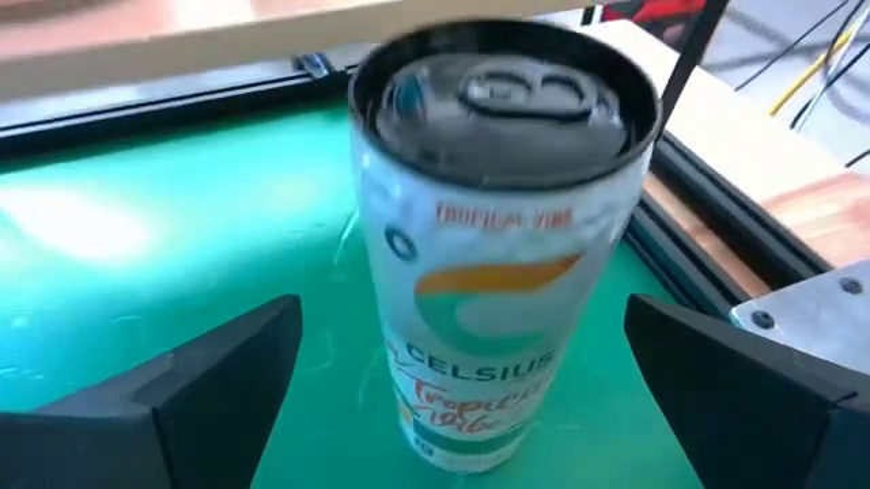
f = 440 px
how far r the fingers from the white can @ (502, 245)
around 3.8 cm
